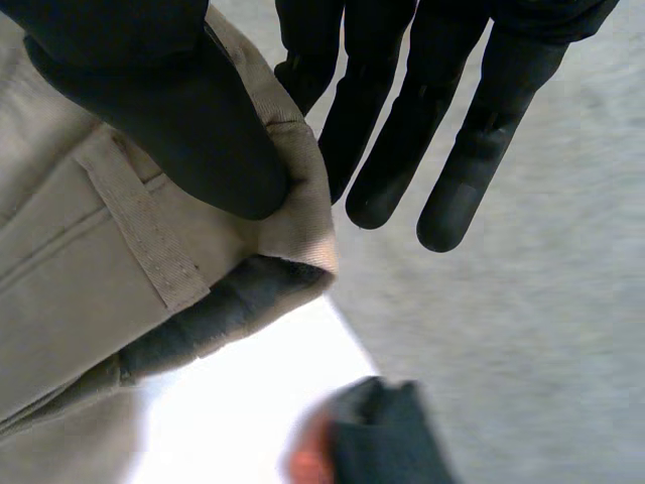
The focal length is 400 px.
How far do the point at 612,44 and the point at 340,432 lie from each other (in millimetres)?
680

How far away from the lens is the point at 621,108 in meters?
0.61

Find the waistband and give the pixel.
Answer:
(81, 271)

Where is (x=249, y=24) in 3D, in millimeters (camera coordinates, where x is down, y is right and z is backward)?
(-412, -134, -760)

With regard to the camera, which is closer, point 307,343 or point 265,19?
point 307,343

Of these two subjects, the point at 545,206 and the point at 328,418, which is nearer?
the point at 328,418

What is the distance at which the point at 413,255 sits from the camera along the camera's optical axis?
0.74m

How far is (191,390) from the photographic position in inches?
15.61

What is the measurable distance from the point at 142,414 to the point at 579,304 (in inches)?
27.01

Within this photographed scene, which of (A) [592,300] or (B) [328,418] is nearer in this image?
(B) [328,418]

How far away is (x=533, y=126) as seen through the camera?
0.65 meters

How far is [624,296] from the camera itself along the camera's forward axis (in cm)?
65.2

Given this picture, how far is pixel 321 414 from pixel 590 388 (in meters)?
0.49

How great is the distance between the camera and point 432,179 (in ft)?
2.33

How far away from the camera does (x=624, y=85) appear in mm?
603

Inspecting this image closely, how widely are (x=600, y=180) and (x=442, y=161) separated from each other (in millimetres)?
247

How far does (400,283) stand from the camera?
0.76m

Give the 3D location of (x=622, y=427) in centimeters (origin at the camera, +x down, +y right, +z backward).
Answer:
(32.8, 52.9, -68.6)
